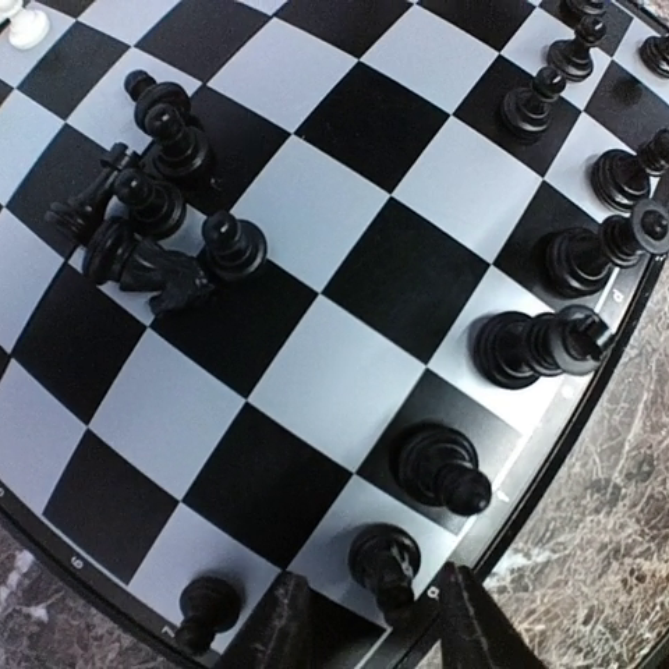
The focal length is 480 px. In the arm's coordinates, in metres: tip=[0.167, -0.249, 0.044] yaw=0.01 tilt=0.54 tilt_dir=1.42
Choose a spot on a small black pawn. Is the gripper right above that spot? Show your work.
Small black pawn: at (383, 554)
Going straight down, the gripper lands at: (374, 586)
Offset right in the image ≈ 0.003 m
Offset up in the image ≈ 0.005 m
Image right, in the arm's axes = (cos(yaw), sin(yaw)) = (cos(0.01), sin(0.01)) = (1.000, 0.010)
Image up, in the arm's axes = (-sin(yaw), cos(yaw)) = (-0.010, 1.000)
Move = offset right × image right + offset up × image up = 0.003 × (1.000, 0.010) + 0.005 × (-0.010, 1.000) = (0.003, 0.005) m
Goal = tip + move = (0.167, -0.249) + (0.003, 0.005) = (0.170, -0.244) m
Distance to move = √(0.003² + 0.005²) = 0.006 m
Lined up (within 0.02 m)? 0.006 < 0.02, so yes
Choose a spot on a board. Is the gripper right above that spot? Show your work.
Board: at (158, 453)
Going straight down, the gripper lands at: (374, 586)
Offset right in the image ≈ -0.053 m
Offset up in the image ≈ 0.028 m
Image right, in the arm's axes = (cos(yaw), sin(yaw)) = (cos(0.01), sin(0.01)) = (1.000, 0.010)
Image up, in the arm's axes = (-sin(yaw), cos(yaw)) = (-0.010, 1.000)
Move = offset right × image right + offset up × image up = -0.053 × (1.000, 0.010) + 0.028 × (-0.010, 1.000) = (-0.053, 0.027) m
Goal = tip + move = (0.167, -0.249) + (-0.053, 0.027) = (0.114, -0.222) m
Distance to move = √((-0.053)² + 0.027²) = 0.059 m
Lined up (within 0.02 m)? 0.059 ≥ 0.02, so no
